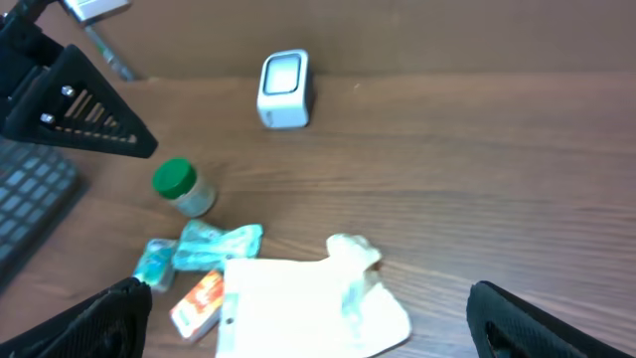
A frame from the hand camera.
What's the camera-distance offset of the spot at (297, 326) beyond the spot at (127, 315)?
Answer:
0.272 metres
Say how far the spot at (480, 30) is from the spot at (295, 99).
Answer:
0.313 metres
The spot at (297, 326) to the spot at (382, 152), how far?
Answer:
0.285 metres
